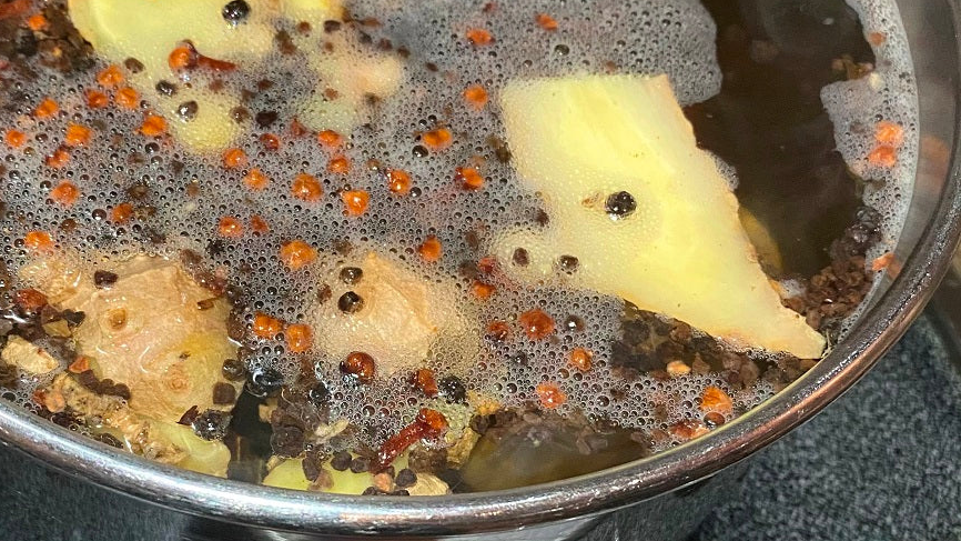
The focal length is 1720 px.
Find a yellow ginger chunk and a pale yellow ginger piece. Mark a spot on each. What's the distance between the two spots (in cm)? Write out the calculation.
Yellow ginger chunk: pixel (659, 221), depth ≈ 27.1 cm
Pale yellow ginger piece: pixel (201, 16), depth ≈ 28.7 cm
Difference in the image plane ≈ 8.1 cm
Depth difference = 28.7 − 27.1 = 1.6 cm
Distance = √(difference in the image plane² + depth difference²) = √(8.1² + 1.6²) = 8.3 cm
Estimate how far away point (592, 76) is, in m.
0.288
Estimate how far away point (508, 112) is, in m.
0.283
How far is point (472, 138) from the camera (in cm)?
28.0
